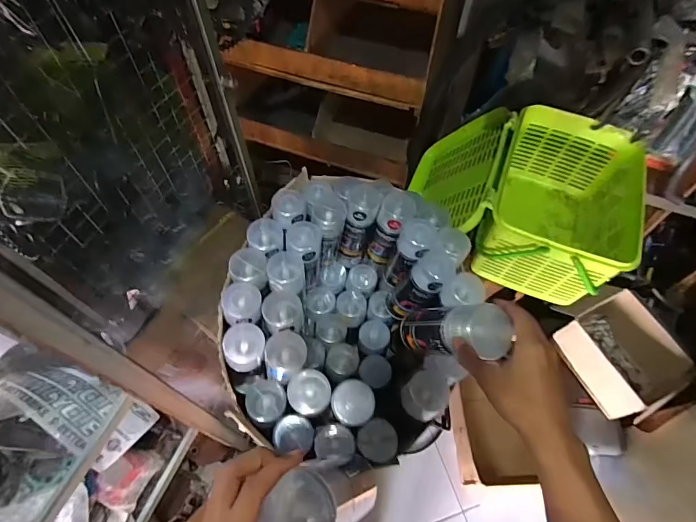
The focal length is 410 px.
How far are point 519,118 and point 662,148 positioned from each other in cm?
33.3

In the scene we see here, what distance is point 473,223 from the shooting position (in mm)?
885

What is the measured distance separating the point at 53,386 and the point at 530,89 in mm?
1427

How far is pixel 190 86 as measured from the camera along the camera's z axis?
1148 mm

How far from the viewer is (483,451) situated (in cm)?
109.7

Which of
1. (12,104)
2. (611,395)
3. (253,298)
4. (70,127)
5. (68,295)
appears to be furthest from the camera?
(611,395)

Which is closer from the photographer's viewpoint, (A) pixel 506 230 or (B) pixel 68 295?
(A) pixel 506 230

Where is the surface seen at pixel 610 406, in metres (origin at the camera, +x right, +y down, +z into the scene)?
(0.754, 0.418, 1.181)

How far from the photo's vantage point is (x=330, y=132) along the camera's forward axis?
5.784ft

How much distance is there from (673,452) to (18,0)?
1674 mm

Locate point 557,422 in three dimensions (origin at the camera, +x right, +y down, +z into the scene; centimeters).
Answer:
(19.4, 14.9, 38.0)

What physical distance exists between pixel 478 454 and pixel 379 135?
1.236 metres

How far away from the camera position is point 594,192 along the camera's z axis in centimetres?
116.1

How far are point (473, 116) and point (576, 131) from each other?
272mm

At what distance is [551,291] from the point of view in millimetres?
988

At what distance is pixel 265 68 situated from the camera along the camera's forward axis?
114.3cm

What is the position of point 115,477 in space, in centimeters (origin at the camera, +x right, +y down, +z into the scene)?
(-46.3, 43.2, 81.9)

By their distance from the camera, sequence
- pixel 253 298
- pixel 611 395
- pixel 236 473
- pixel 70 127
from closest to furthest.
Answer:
pixel 236 473 → pixel 253 298 → pixel 70 127 → pixel 611 395

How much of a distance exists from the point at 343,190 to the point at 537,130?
2.041 ft

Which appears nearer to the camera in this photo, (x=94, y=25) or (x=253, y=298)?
(x=253, y=298)

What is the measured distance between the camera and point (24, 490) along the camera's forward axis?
0.777m

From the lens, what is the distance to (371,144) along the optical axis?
1.751m

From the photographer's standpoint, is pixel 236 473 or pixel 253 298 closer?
pixel 236 473
